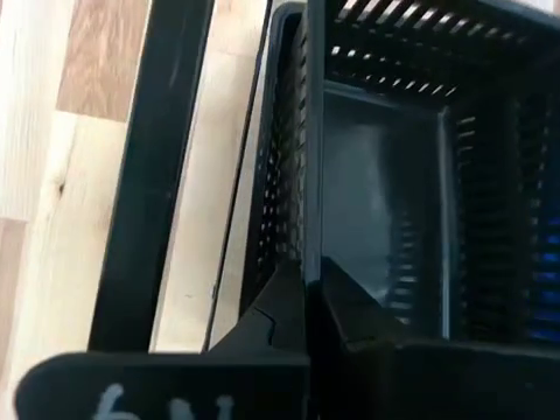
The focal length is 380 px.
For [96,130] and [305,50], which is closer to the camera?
[305,50]

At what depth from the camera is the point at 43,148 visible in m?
0.23

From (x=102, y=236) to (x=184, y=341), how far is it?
0.09 metres

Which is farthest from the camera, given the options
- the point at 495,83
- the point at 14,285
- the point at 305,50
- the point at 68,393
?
the point at 14,285

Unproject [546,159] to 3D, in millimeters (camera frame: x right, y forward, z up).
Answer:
(106, 156, 20)

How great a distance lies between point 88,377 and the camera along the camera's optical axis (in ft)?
0.11

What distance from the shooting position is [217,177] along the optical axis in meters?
0.24

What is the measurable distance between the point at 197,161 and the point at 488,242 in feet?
0.55

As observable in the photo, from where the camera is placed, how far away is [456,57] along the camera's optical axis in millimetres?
169

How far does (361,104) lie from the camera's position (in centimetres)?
19.7

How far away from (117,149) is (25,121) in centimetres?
6.1

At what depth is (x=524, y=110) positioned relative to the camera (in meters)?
0.17

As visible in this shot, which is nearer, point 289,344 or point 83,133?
point 289,344

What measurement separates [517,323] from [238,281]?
14.9 cm

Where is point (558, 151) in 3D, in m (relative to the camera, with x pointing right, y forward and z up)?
(0.107, 0.152, 0.023)

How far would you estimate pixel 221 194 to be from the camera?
241mm

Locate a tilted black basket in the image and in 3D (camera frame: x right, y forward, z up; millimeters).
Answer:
(429, 175), at (78, 203, 18)

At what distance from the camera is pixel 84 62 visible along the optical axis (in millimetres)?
232
